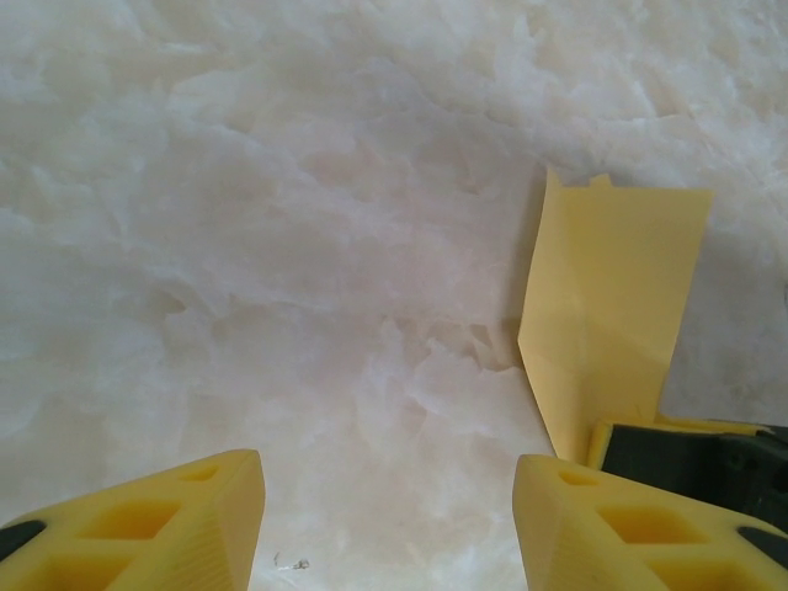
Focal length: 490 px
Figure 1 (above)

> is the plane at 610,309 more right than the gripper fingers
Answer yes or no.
Yes
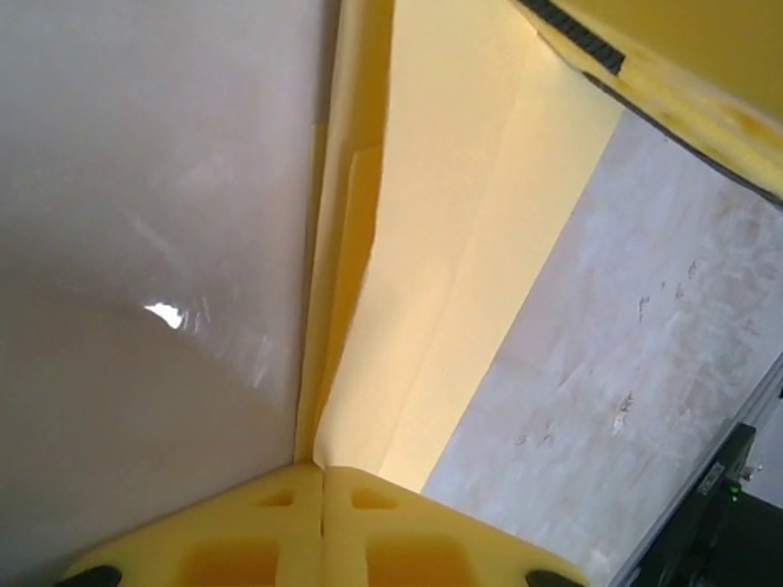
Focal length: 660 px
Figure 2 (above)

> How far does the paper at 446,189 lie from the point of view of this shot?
Roughly 9.5 centimetres.
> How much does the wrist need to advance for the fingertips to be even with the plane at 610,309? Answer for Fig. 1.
Around 15.6 centimetres to go.
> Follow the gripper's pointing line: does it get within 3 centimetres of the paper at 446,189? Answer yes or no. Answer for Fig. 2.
No
